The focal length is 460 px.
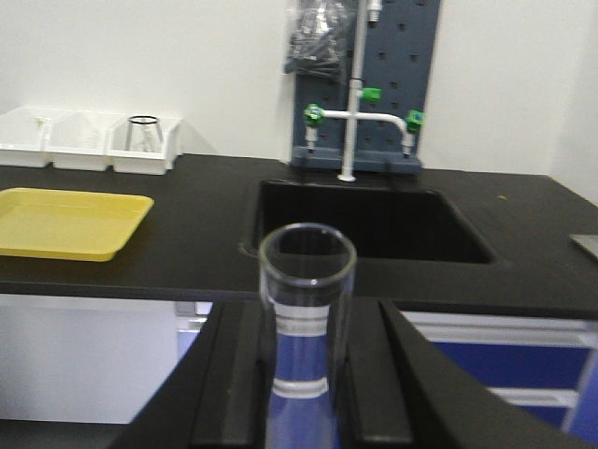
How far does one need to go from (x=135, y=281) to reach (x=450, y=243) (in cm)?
75.7

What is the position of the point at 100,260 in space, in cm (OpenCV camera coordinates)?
(-34.8, 8.9, 81.8)

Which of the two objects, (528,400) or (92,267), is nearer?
(92,267)

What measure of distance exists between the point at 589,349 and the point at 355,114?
75.1cm

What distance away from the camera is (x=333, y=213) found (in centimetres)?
129.9

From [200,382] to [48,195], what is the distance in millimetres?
1067

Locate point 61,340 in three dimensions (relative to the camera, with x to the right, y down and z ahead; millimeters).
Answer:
(-508, 279, 999)

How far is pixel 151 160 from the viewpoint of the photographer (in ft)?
4.010

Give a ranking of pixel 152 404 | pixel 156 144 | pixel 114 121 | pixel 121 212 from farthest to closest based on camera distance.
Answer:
pixel 114 121 → pixel 156 144 → pixel 121 212 → pixel 152 404

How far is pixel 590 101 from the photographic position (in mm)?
1313

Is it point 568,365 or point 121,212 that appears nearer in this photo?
point 568,365

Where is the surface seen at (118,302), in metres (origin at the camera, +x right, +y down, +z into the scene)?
(-0.301, 0.155, 0.777)

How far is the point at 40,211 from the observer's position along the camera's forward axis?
100.6cm

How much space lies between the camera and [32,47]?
1.304 m

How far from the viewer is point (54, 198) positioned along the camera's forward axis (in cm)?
101.7

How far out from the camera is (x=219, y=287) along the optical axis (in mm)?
782

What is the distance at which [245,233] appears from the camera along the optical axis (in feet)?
3.179

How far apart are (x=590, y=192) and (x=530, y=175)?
206mm

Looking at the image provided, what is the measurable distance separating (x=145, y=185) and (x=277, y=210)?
1.169ft

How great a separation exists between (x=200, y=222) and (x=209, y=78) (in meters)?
0.545

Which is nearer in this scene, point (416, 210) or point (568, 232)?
point (568, 232)

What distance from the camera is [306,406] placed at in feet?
0.353

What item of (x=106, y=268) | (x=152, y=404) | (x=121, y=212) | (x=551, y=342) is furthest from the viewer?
(x=121, y=212)
